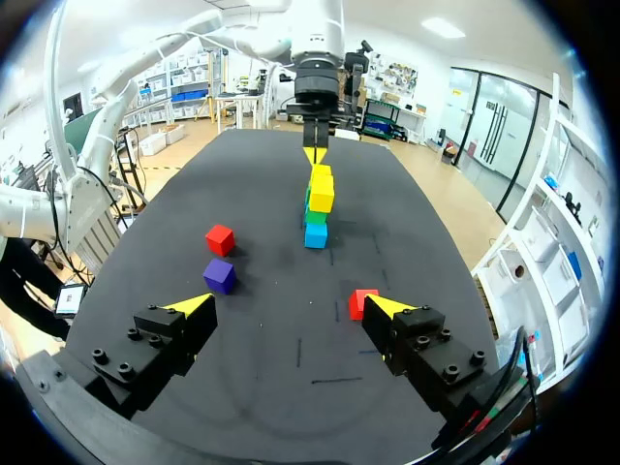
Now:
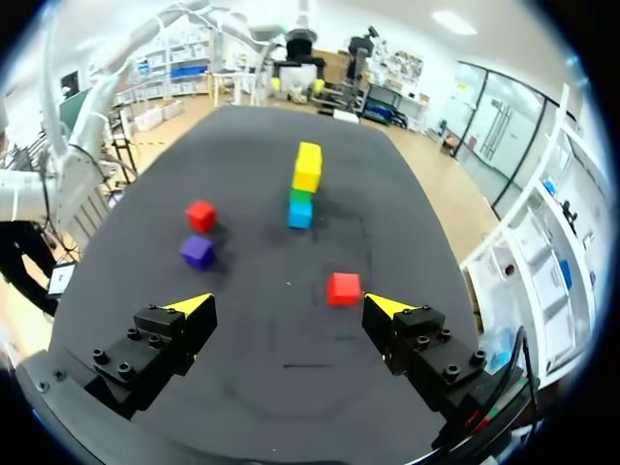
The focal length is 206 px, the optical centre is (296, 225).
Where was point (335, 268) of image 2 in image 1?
[354, 285]
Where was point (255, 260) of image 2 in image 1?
[276, 281]
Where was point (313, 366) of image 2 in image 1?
[339, 380]
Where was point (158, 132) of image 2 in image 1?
[162, 156]
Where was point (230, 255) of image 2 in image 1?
[251, 277]
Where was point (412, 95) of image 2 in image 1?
[409, 107]
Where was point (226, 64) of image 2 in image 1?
[226, 87]
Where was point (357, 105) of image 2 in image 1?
[357, 122]
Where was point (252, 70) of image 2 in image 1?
[253, 92]
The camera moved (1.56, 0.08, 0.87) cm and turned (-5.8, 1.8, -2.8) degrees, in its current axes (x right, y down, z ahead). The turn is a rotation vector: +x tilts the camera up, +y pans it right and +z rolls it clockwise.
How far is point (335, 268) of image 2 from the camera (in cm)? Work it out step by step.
In image 1: (354, 285)
Lens distortion: small
Corrected for the turn = (354, 285) rotated by (5.8, -1.8, 2.8) degrees = (343, 265)
Disparity in x = 343 - 335 = 8 px, too small to triangulate
Depth by eye ~ 27.1 cm
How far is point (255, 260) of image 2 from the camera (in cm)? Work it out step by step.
In image 1: (276, 281)
Lens distortion: small
Corrected for the turn = (276, 281) rotated by (5.8, -1.8, 2.8) degrees = (268, 258)
Disparity in x = 268 - 255 = 13 px
Pixels from centre = 268 - 296 = -28 px
Depth = (focal length * move right - pixels from centre * move ahead) / disparity = (206 * 1.56 - (-28) * 0.87) / 13 = (321.36 - (-24.36)) / 13 = 345.72 / 13 = 26.6 cm
